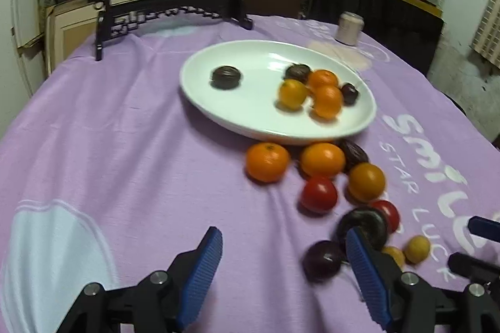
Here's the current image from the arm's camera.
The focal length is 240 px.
Prompt: How much jaw opening does the dark fruit at (322, 262) require? [centimetres] Number only.
Response: 3.0

Prompt: Report the depth value at the dark fruit at (322, 262). [centimetres] Number only.
Response: 15.3

Prompt: How far does the white plate lie from the point of view of this shot? [centimetres] Number only.
Response: 28.1

